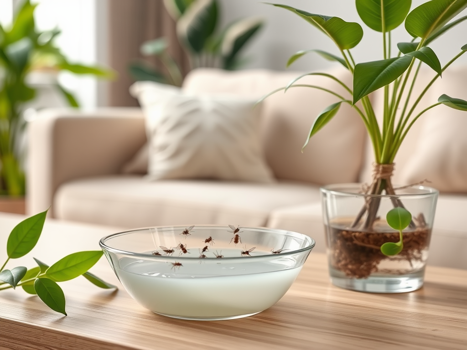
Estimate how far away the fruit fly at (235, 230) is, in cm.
81.8
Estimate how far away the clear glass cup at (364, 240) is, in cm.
82.8
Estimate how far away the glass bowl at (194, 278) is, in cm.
66.5
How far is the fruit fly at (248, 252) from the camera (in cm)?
76.0
